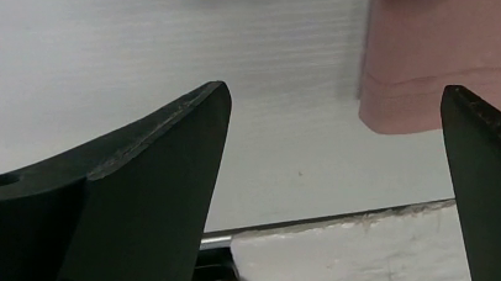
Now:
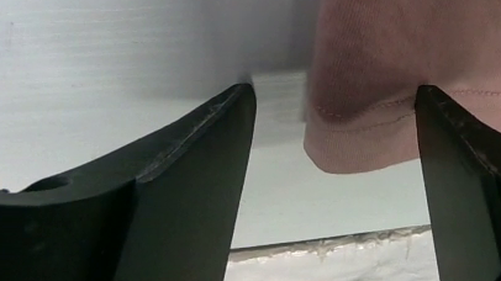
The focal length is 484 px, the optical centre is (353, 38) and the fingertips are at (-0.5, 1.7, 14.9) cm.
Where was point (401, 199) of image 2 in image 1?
[433, 170]
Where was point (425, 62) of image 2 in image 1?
[449, 45]
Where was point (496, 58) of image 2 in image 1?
out of view
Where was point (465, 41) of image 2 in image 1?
[478, 26]
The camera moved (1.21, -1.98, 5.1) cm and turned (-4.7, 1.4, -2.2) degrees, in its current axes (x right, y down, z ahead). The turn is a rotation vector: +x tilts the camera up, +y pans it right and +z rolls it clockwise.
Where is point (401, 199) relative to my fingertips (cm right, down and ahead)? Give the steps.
Same point in image 1: (433, 170)
Lens distortion: small
Corrected for the turn = (433, 170) rotated by (4.7, -1.4, 2.2) degrees = (415, 130)
Disparity in y = 130 - 199 = -69 px
Pixels from centre = 130 - 38 = 92 px
Depth = (focal length * move down - pixels from centre * move ahead) / disparity = (484 * (-1.98) - 92 * 5.1) / (-69) = (-958.32 - 469.2) / (-69) = -1427.52 / (-69) = 20.7 cm
Right of the camera = (x - centre x) * depth / focal length = (401 - 353) * 20.7 / 484 = 2.1 cm
Down from the camera = (y - centre y) * depth / focal length = (199 - 38) * 20.7 / 484 = 6.9 cm
Offset = (right, down, depth) - fingertips = (2.1, 6.9, 20.7) - (-0.5, 1.7, 14.9) = (2.6, 5.2, 5.8) cm
Between the fingers? no
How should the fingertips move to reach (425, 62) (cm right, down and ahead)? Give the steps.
Same point in image 1: (449, 45)
Lens distortion: small
Corrected for the turn = (449, 45) rotated by (4.7, -1.4, 2.2) degrees = (437, 9)
Disparity in y = 9 - 62 = -53 px
Pixels from centre = 9 - 38 = -29 px
Depth = (focal length * move down - pixels from centre * move ahead) / disparity = (484 * (-1.98) - (-29) * 5.1) / (-53) = (-958.32 - (-147.9)) / (-53) = -810.42 / (-53) = 15.3 cm
Right of the camera = (x - centre x) * depth / focal length = (425 - 353) * 15.3 / 484 = 2.3 cm
Down from the camera = (y - centre y) * depth / focal length = (62 - 38) * 15.3 / 484 = 0.8 cm
Offset = (right, down, depth) - fingertips = (2.3, 0.8, 15.3) - (-0.5, 1.7, 14.9) = (2.8, -0.9, 0.4) cm
Between the fingers? maybe
